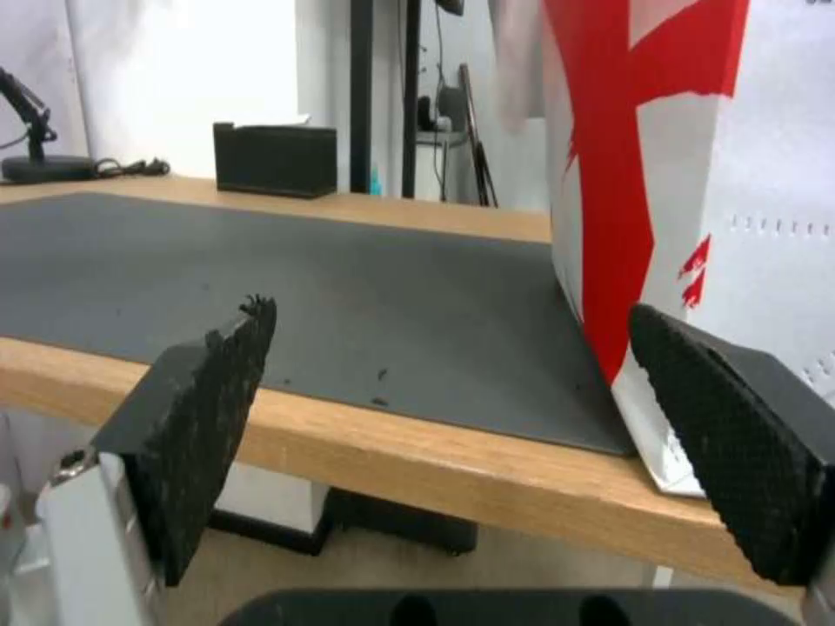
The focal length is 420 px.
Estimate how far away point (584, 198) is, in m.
0.244
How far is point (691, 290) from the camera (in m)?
0.179
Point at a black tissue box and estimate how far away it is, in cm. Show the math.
Position in the image: (277, 157)
Endpoints: (215, 158), (337, 161)
Apparent span = sqrt((337 - 215)^2 + (161 - 158)^2) = 122 px
True span: about 22.9 cm
Distance = focal length * true span / apparent span = 420 * 22.9 / 122 = 78.8 cm
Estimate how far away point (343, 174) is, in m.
1.109
